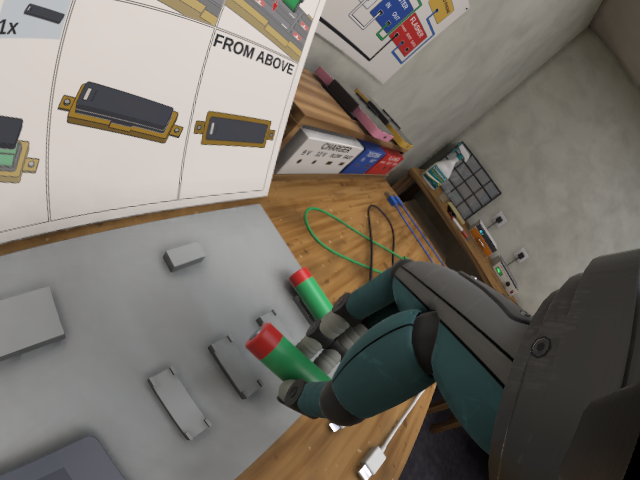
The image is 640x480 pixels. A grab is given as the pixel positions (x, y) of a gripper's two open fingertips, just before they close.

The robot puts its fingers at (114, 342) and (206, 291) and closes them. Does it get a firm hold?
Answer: No

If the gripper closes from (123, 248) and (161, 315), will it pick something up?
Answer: No

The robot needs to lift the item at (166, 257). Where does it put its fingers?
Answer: [[171, 237], [196, 280]]

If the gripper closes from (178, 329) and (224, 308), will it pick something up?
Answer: No

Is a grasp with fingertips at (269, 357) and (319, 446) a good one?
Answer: No

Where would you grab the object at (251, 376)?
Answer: [[210, 382], [253, 354]]

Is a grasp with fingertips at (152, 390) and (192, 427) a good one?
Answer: No

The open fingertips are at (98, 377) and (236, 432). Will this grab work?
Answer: No

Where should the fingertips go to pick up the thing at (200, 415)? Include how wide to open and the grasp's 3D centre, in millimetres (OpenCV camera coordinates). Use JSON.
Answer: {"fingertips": [[134, 340], [225, 460]], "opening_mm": 85, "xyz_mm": [-79, 91, 128]}

